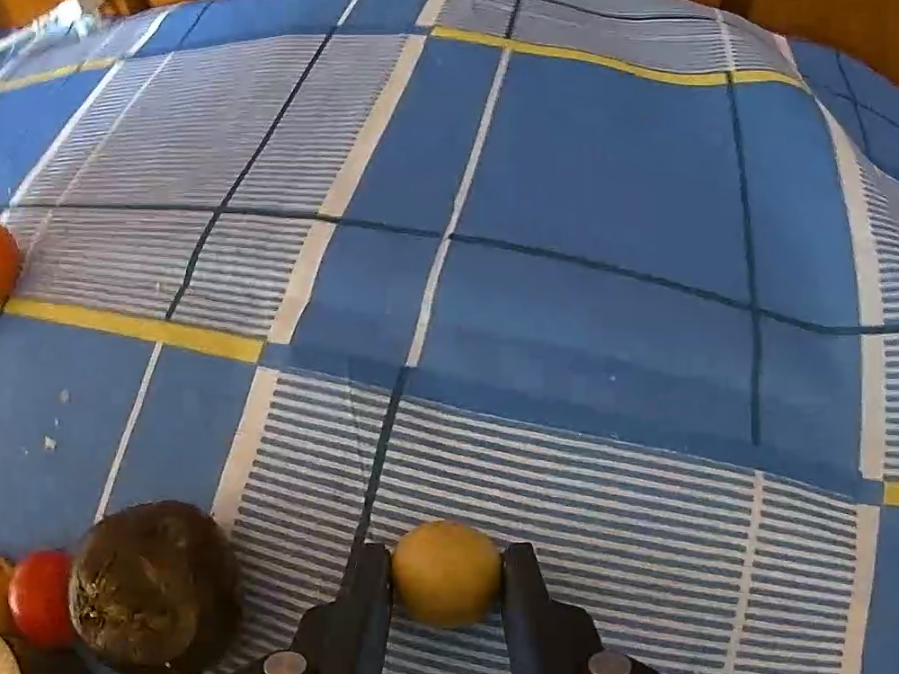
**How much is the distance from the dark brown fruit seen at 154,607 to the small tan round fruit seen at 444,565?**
2.5 inches

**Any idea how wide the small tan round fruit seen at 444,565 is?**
0.9 inches

